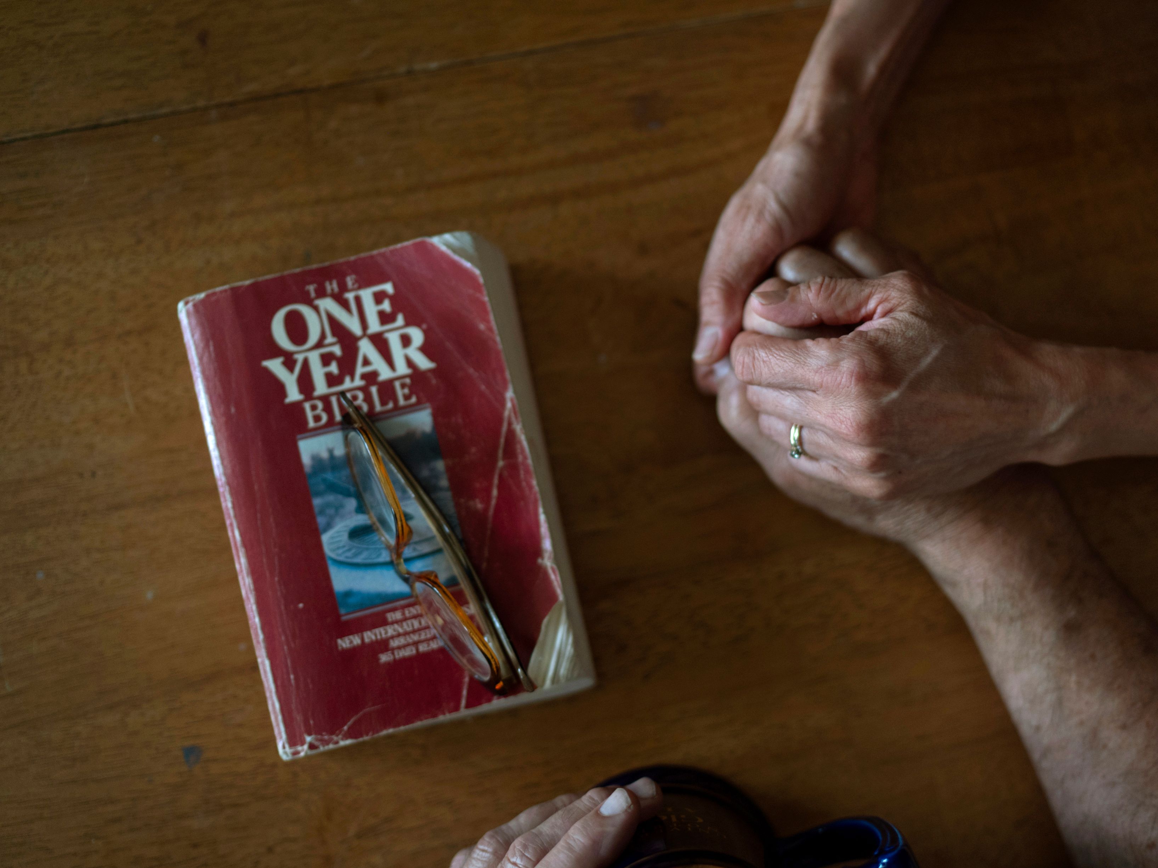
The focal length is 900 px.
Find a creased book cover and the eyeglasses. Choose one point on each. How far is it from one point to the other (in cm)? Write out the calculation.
Creased book cover: pixel (314, 507), depth ≈ 38.5 cm
Eyeglasses: pixel (430, 594), depth ≈ 37.5 cm
Gap in the image plane ≈ 6.3 cm
Depth gap = 38.5 − 37.5 = 1.0 cm
Total distance = √(gap in the image plane² + depth gap²) = √(6.3² + 1.0²) = 6.4 cm
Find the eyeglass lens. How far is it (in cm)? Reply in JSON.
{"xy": [372, 488], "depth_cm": 38.1}
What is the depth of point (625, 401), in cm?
43.5
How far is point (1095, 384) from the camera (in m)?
0.392
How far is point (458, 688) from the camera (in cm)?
38.1
